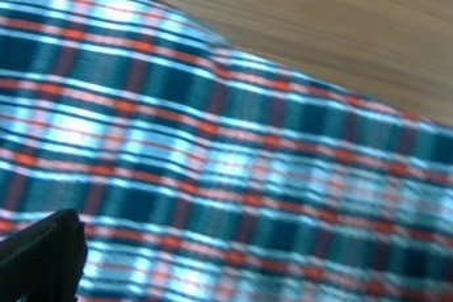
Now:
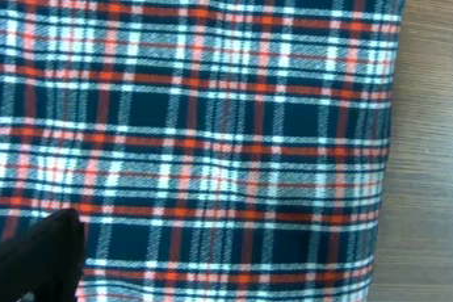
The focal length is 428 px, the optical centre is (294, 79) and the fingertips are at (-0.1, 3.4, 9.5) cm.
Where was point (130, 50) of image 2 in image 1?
[275, 178]
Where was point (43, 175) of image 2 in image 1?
[178, 286]
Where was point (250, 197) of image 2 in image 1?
out of view
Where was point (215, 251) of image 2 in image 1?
out of view
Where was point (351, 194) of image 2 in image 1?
out of view
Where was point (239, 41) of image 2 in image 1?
[370, 182]
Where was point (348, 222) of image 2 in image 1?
out of view
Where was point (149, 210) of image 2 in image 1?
out of view
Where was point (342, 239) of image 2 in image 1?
out of view
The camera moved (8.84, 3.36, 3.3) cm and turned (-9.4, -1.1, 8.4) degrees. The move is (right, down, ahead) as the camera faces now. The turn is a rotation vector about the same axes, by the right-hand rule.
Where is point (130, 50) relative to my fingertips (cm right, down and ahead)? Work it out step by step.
In image 1: (275, 178)
Lens distortion: small
Without the rotation = (275, 178) rotated by (9.4, 1.1, -8.4) degrees = (293, 107)
Shift in x = 293 - 130 = 163 px
Pixels from centre = 293 - 294 = -1 px
Depth = (focal length * move right - pixels from centre * move ahead) / shift = (428 * 8.84 - (-1) * 3.3) / 163 = (3783.52 - (-3.3)) / 163 = 3786.82 / 163 = 23.2 cm
Right of the camera = (x - centre x) * depth / focal length = (130 - 294) * 23.2 / 428 = -8.9 cm
Down from the camera = (y - centre y) * depth / focal length = (50 - 79) * 23.2 / 428 = -1.6 cm
From the fingertips = (right, down, depth) - fingertips = (-8.9, -1.6, 23.2) - (-0.1, 3.4, 9.5) = (-8.8, -5.0, 13.7) cm
Between the fingers? no
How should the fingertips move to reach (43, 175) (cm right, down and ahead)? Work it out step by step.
In image 1: (178, 286)
Lens distortion: small
Without the rotation = (178, 286) rotated by (9.4, 1.1, -8.4) degrees = (218, 217)
Shift in x = 218 - 43 = 175 px
Pixels from centre = 218 - 294 = -76 px
Depth = (focal length * move right - pixels from centre * move ahead) / shift = (428 * 8.84 - (-76) * 3.3) / 175 = (3783.52 - (-250.8)) / 175 = 4034.32 / 175 = 23.1 cm
Right of the camera = (x - centre x) * depth / focal length = (43 - 294) * 23.1 / 428 = -13.5 cm
Down from the camera = (y - centre y) * depth / focal length = (175 - 79) * 23.1 / 428 = 5.2 cm
From the fingertips = (right, down, depth) - fingertips = (-13.5, 5.2, 23.1) - (-0.1, 3.4, 9.5) = (-13.4, 1.8, 13.6) cm
Between the fingers? no
